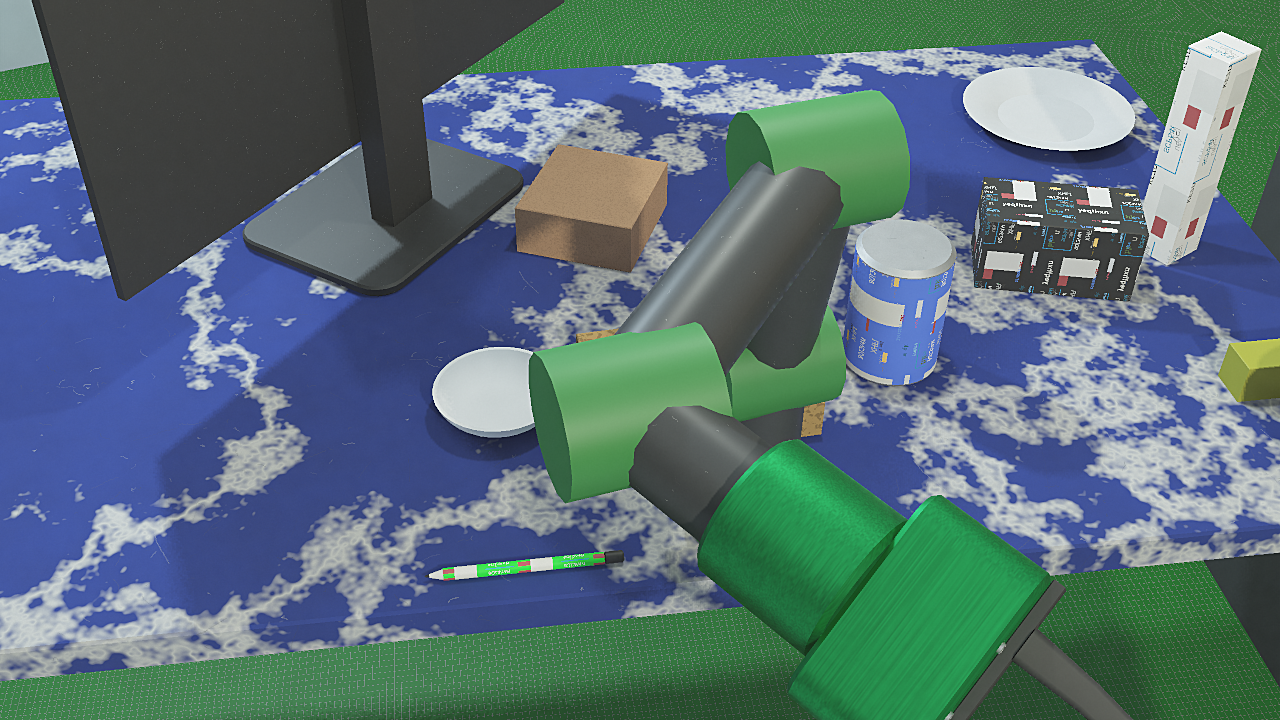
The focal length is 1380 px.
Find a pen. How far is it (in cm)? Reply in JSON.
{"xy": [528, 565], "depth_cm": 91.1}
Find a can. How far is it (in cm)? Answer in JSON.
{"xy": [897, 301], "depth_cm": 101.0}
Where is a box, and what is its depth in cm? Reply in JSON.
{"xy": [1058, 239], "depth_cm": 112.3}
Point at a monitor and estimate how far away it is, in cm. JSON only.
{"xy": [270, 117], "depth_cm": 106.3}
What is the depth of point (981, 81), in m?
1.413
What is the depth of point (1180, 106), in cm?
112.0
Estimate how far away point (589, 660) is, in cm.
178.1
